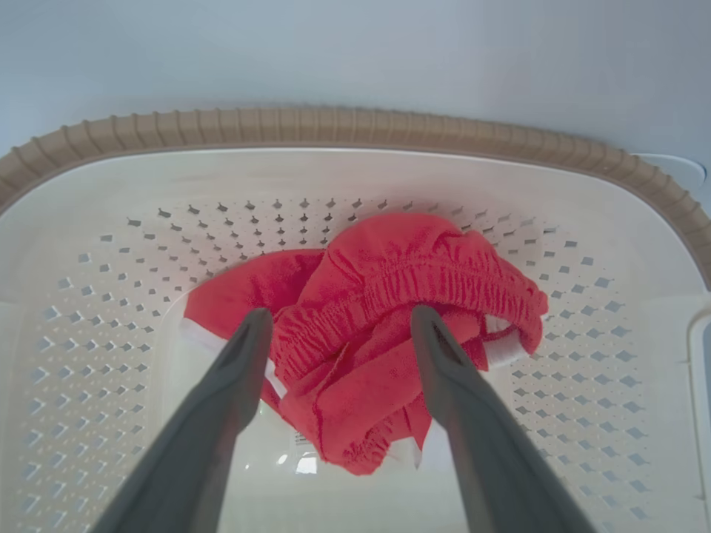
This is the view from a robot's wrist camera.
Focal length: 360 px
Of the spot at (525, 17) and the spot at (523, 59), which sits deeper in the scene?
spot at (523, 59)

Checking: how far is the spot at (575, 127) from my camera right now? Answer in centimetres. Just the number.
21.7

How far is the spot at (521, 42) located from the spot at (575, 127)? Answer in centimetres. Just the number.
9.1

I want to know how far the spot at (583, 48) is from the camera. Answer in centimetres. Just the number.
15.5

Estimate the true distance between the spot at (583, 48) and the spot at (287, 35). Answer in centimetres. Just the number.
12.4

